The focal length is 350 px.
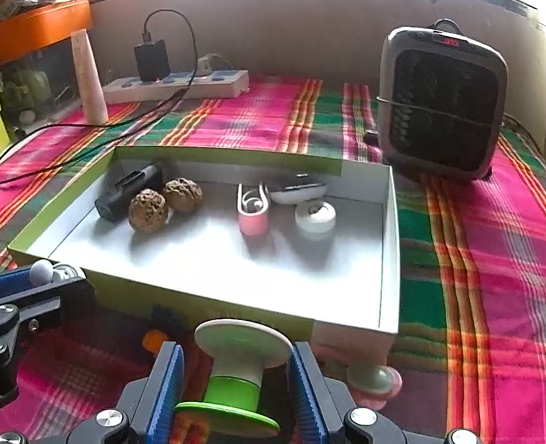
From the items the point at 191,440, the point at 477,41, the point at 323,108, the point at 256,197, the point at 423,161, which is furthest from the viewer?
the point at 477,41

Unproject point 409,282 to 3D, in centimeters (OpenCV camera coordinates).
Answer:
(8.8, 3.6, 20.6)

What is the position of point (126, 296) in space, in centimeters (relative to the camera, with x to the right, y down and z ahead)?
(-7.7, 3.8, 16.8)

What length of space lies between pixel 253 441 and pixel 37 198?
0.316 metres

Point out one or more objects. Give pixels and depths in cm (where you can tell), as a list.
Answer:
- white-and-green spool (237, 377): 9.7 cm
- small blue-and-orange toy (159, 332)

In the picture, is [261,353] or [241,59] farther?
[241,59]

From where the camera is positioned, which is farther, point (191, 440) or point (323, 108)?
point (323, 108)

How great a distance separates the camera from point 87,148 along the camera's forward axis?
1.238ft

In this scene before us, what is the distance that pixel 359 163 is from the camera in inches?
9.80

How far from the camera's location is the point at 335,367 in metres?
0.148

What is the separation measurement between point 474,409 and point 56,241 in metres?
0.301

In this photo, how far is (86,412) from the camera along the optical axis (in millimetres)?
137

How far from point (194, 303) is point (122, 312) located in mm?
58

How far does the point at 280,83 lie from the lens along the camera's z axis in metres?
0.535

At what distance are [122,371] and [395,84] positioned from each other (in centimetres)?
29.9

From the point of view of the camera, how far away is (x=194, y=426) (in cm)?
13.7

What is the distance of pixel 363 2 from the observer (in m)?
0.498

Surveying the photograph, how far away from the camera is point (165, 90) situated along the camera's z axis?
0.489 metres
